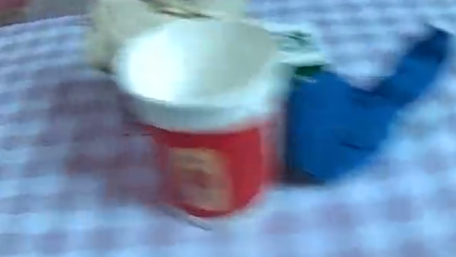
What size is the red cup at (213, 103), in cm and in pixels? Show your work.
True size ≈ 9.2 cm
Opposite edges: (181, 20), (253, 205)
Size in pixels = √((253 - 181)² + (205 - 20)²) = 199 px
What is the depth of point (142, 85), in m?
0.184
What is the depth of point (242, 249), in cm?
21.1
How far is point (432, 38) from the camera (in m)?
0.227
